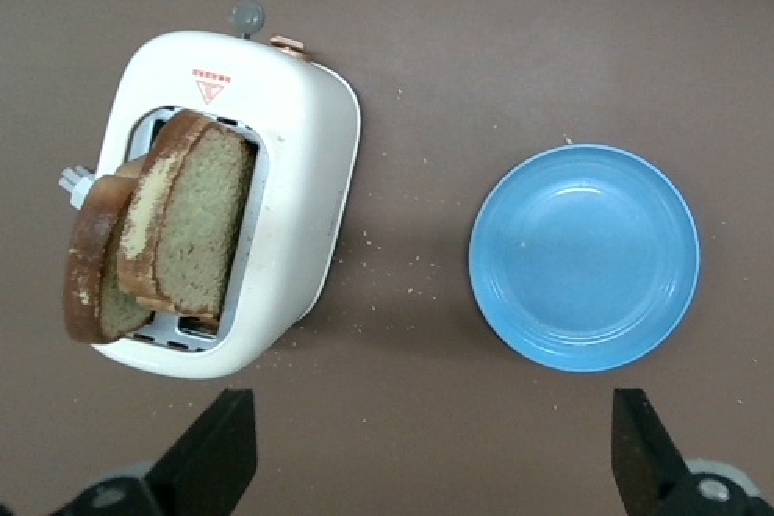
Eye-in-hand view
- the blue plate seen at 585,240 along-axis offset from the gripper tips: 37.3 centimetres
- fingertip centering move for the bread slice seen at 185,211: Left by 14.1 centimetres; up by 2.8 centimetres
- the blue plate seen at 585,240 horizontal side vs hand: Right
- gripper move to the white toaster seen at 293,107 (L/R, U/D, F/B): Left by 10.3 centimetres; up by 8.4 centimetres; forward by 22.1 centimetres
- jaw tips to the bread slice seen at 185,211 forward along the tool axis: 15.4 centimetres
